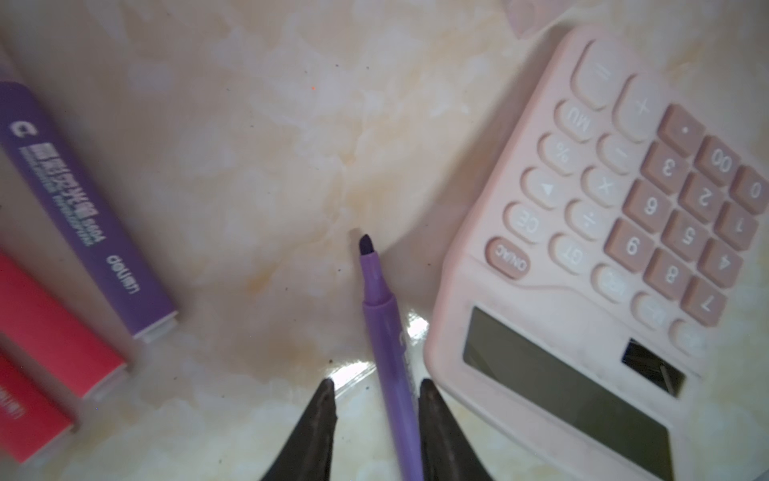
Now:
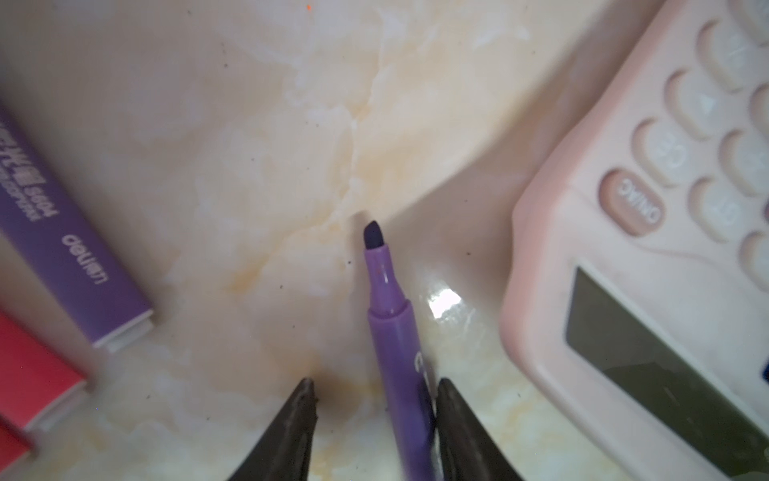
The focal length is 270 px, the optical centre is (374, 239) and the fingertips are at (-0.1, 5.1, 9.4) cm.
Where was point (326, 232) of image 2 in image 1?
[322, 247]
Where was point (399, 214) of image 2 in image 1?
[378, 234]
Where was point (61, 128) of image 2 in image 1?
[120, 171]
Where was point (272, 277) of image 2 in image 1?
[279, 281]
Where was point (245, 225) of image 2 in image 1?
[261, 241]
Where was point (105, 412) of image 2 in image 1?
[139, 390]
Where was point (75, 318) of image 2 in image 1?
[121, 315]
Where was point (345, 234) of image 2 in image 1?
[337, 248]
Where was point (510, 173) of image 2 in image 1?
[457, 205]
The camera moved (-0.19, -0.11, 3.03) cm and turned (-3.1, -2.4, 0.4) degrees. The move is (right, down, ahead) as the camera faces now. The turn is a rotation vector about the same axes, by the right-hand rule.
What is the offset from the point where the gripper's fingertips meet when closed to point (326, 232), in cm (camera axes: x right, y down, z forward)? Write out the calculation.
Match in image 1: (322, 247)
Lens distortion: small
Without the rotation = (322, 247) rotated by (3.1, 2.4, -0.4) degrees = (334, 233)
Disparity in x = 334 - 326 = 8 px, too small to triangulate
Depth: about 8.9 cm
Right of the camera = (x - centre x) * depth / focal length = (326 - 374) * 8.9 / 270 = -1.6 cm
Down from the camera = (y - centre y) * depth / focal length = (232 - 239) * 8.9 / 270 = -0.2 cm
From the fingertips = (right, down, depth) - fingertips = (-1.6, -0.2, 8.9) - (-0.1, 5.1, 9.4) = (-1.5, -5.3, -0.5) cm
Between the fingers? no
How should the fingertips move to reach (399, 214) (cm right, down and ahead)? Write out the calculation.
Match in image 1: (378, 234)
Lens distortion: small
Without the rotation = (378, 234) rotated by (3.1, 2.4, -0.4) degrees = (389, 219)
Disparity in x = 389 - 399 = -10 px
Pixels from centre = 389 - 374 = 15 px
Depth = (focal length * move right - pixels from centre * move ahead) / disparity = (270 * (-0.19) - 15 * 3.03) / (-10) = (-51.3 - 45.45) / (-10) = -96.75 / (-10) = 9.7 cm
Right of the camera = (x - centre x) * depth / focal length = (399 - 374) * 9.7 / 270 = 0.9 cm
Down from the camera = (y - centre y) * depth / focal length = (214 - 239) * 9.7 / 270 = -0.9 cm
From the fingertips = (right, down, depth) - fingertips = (0.9, -0.9, 9.7) - (-0.1, 5.1, 9.4) = (1.0, -6.0, 0.3) cm
Between the fingers? no
